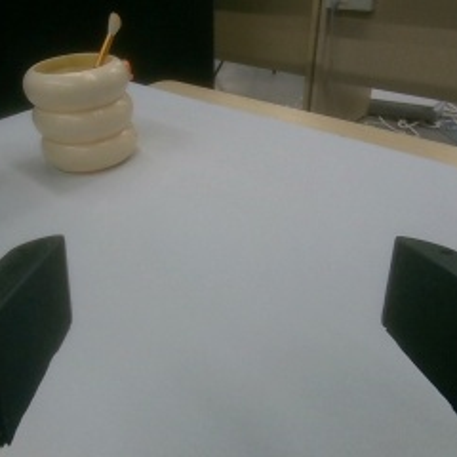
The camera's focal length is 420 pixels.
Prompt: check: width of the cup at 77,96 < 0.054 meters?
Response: No.

